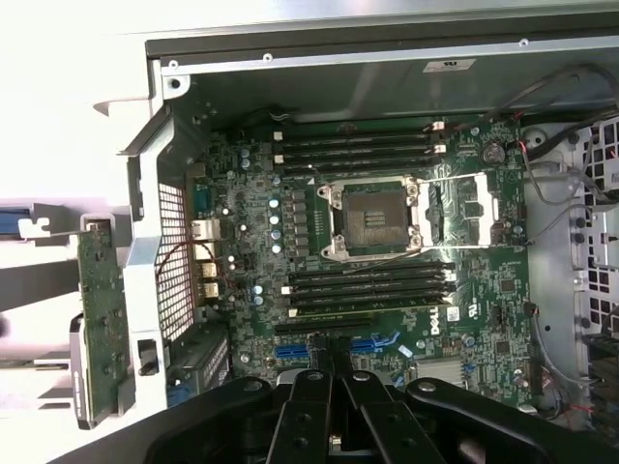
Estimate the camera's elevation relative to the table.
about 368 millimetres
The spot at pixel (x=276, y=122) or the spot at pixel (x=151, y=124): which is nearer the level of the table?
the spot at pixel (x=276, y=122)
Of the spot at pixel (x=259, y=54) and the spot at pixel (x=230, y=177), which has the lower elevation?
the spot at pixel (x=230, y=177)
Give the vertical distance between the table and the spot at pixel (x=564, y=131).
about 0 millimetres
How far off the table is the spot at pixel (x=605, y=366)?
about 74 millimetres
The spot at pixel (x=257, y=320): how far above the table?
about 18 millimetres
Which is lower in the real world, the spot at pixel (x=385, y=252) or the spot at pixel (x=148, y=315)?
the spot at pixel (x=385, y=252)
